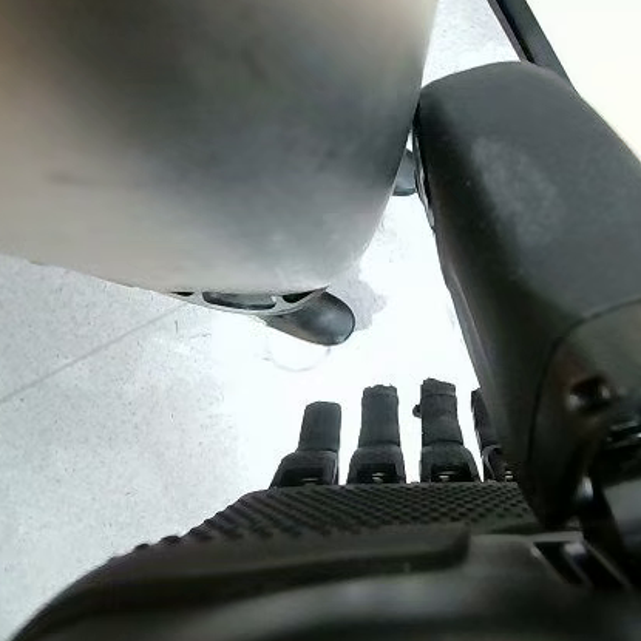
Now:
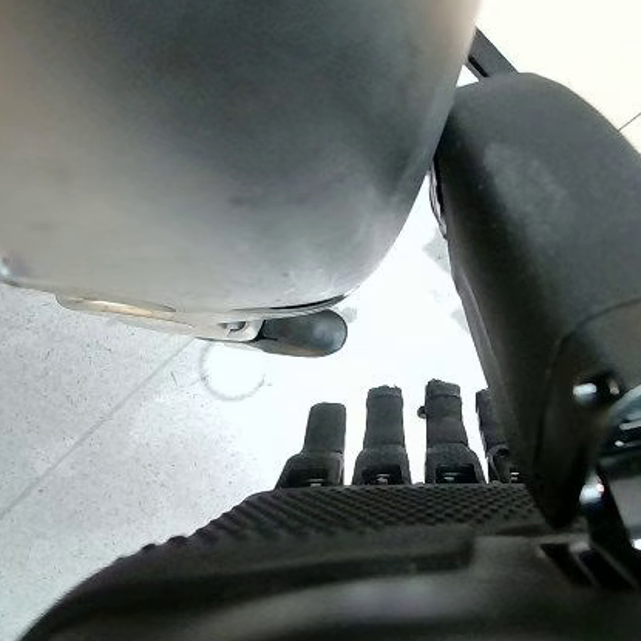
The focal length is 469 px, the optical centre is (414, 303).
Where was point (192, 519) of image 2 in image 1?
[153, 467]
